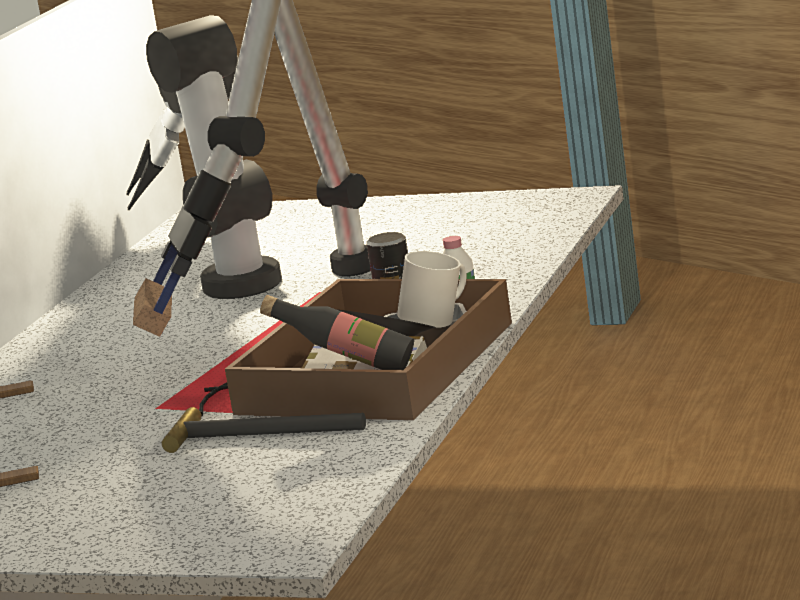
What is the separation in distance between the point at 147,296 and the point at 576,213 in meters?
0.94

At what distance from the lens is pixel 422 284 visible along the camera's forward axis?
3480 mm

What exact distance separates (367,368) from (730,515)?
1.56 meters

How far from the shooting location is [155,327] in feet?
11.71

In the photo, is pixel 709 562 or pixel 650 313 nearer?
pixel 709 562

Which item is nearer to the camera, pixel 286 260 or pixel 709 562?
pixel 286 260

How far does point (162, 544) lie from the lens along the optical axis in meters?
3.02

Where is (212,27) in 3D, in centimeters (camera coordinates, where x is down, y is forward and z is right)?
(-46.8, 391.4, -32.2)

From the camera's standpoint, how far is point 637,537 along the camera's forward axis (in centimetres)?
471.3

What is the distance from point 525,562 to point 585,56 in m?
1.57

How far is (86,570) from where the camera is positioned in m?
2.97

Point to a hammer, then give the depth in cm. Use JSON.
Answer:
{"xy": [256, 426], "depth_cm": 332.8}

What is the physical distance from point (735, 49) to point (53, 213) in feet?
8.01

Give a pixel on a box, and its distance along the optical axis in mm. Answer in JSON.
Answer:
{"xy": [147, 306], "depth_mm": 3553}

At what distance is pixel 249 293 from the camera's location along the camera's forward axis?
397.4 cm

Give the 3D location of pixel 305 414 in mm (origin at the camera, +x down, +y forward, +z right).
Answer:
(170, 3383, -140)

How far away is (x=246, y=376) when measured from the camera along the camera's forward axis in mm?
3402

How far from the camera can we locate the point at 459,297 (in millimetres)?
3662
